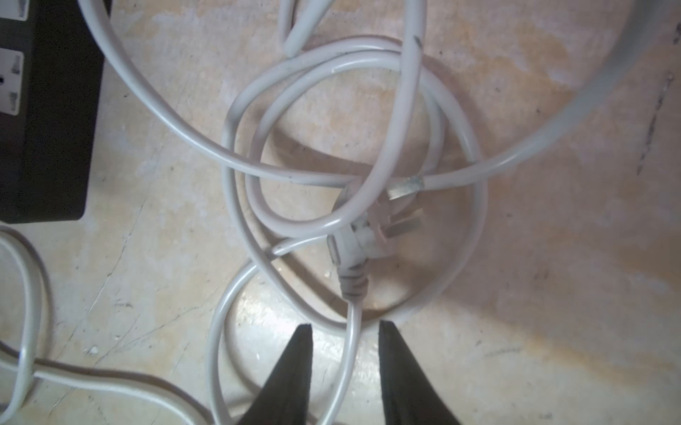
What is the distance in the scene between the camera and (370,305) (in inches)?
5.32

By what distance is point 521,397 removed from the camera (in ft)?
0.399

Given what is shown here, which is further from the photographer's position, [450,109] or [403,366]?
[450,109]

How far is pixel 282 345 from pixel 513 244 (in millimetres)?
140

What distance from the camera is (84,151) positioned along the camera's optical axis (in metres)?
0.163

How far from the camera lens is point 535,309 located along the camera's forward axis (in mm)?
119

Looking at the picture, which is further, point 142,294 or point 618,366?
point 142,294

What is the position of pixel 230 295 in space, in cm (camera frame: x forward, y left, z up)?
(14.9, 7.1, -5.1)

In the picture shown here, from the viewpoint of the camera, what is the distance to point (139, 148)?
0.529 ft

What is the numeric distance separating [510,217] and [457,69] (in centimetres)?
7.5

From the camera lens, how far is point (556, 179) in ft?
0.377

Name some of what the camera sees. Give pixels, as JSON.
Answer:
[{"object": "white three-pin plug", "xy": [368, 236]}]

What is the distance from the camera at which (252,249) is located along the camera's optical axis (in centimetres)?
14.0

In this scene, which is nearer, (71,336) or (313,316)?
(313,316)

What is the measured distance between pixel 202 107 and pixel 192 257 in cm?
9.0

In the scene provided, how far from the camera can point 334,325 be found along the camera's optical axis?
0.455 ft

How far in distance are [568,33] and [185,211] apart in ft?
0.748

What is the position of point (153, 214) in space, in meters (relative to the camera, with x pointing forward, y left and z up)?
(0.161, 0.129, -0.004)
